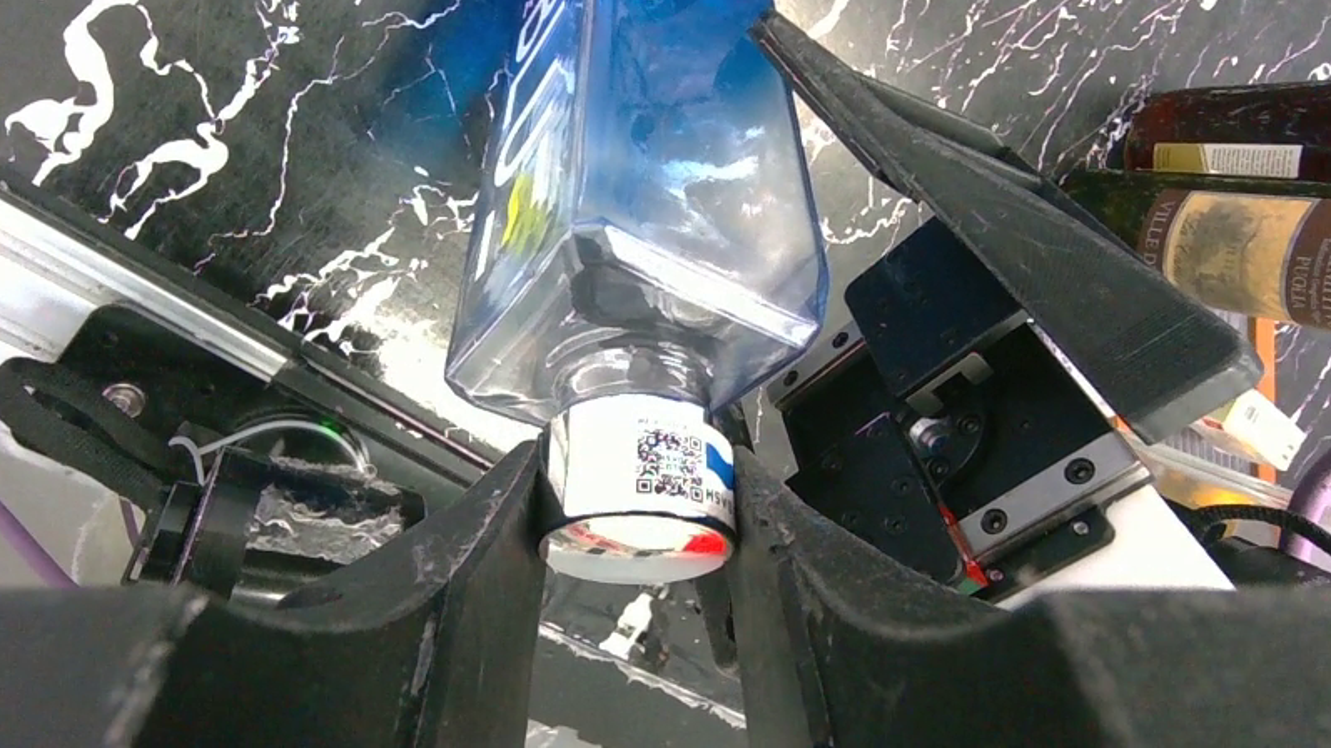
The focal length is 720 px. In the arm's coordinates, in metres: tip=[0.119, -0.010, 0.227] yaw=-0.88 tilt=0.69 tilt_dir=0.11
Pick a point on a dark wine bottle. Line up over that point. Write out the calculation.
Dark wine bottle: at (1251, 239)
Where the gripper would land: (635, 440)
Gap right in the picture: about 0.374 m
Gap up in the picture: about 0.006 m
Picture right, in the arm's axes = (cos(yaw), sin(yaw)) = (cos(-0.88), sin(-0.88)) = (0.637, -0.771)
Picture up, in the arm's axes = (-sin(yaw), cos(yaw)) = (0.771, 0.637)
Move = gap right * picture right + gap up * picture up = 0.374 * (0.637, -0.771) + 0.006 * (0.771, 0.637) = (0.243, -0.285) m
Target = tip + move = (0.119, -0.010) + (0.243, -0.285) = (0.362, -0.295) m
Length of the move = sqrt(0.243^2 + (-0.285)^2) = 0.375 m
Lined up before the move (within 0.02 m)? 0.375 >= 0.02, so no
